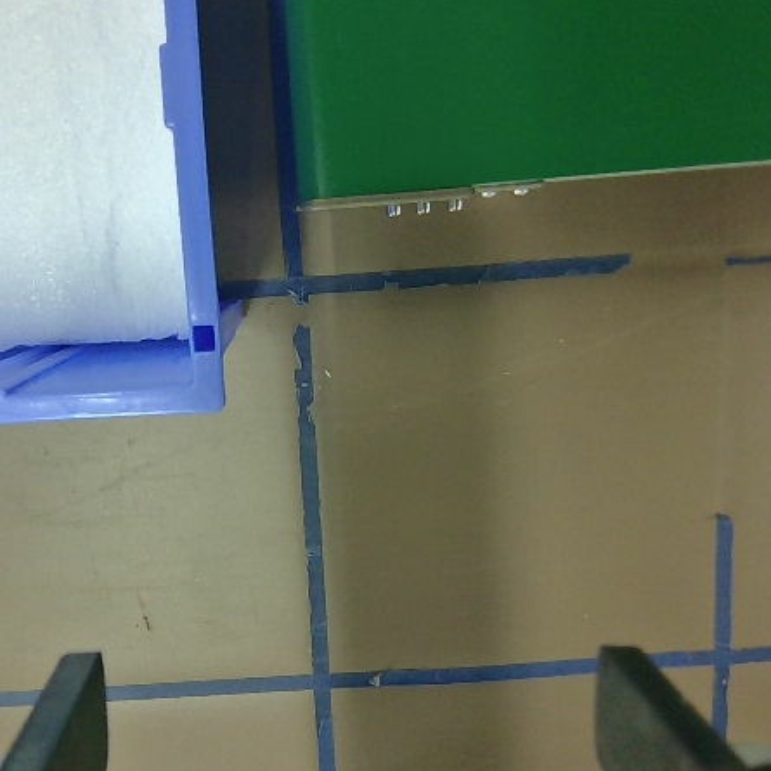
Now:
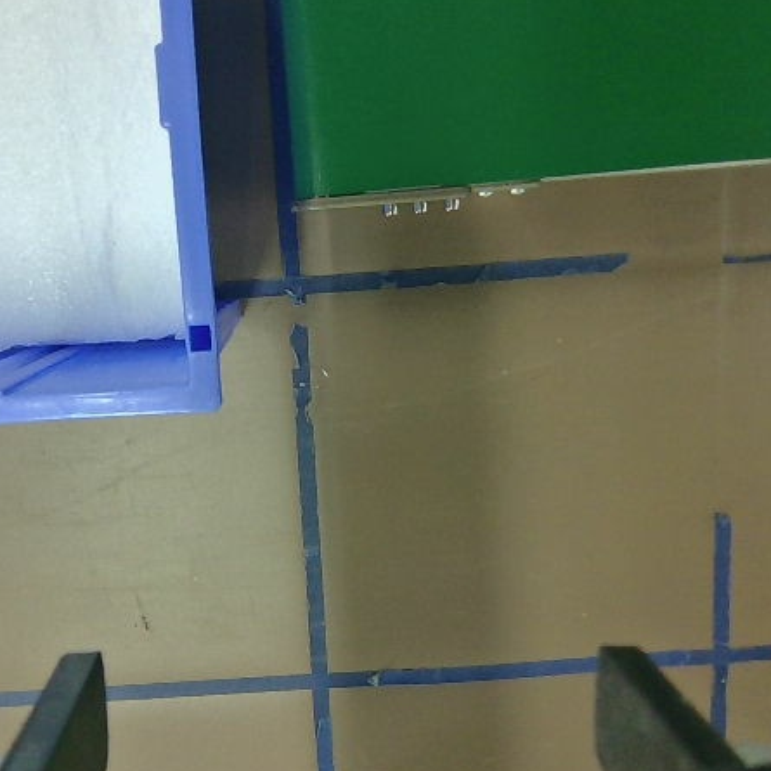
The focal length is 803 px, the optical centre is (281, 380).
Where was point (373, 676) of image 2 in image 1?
[374, 677]
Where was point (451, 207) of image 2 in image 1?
[454, 207]
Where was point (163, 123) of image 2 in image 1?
[167, 124]
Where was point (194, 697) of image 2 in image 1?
[196, 697]
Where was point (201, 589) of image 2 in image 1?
[203, 590]
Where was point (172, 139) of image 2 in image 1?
[175, 139]
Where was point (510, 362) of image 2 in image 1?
[512, 363]
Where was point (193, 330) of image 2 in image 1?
[196, 330]
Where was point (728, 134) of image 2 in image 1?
[731, 135]
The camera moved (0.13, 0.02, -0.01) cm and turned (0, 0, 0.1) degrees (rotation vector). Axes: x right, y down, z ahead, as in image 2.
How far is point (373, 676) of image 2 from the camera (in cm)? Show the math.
In image 1: (374, 677)
Lens distortion: small
Without the rotation = (374, 677) rotated by (0, 0, -0.1) degrees = (375, 677)
Shift in x = 375 - 373 = 2 px, too small to triangulate
Depth ≈ 48.9 cm
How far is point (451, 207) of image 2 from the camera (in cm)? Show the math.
In image 1: (454, 207)
Lens distortion: small
Without the rotation = (454, 207) rotated by (0, 0, -0.1) degrees = (454, 207)
Shift in x = 454 - 451 = 3 px, too small to triangulate
Depth ≈ 43.9 cm
